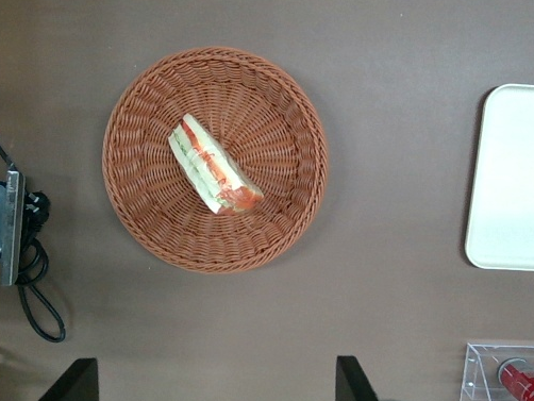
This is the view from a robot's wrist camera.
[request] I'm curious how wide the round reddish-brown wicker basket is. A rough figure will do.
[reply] 29 cm
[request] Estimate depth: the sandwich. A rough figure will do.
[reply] 47 cm
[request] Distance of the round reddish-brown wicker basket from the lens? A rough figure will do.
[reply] 56 cm
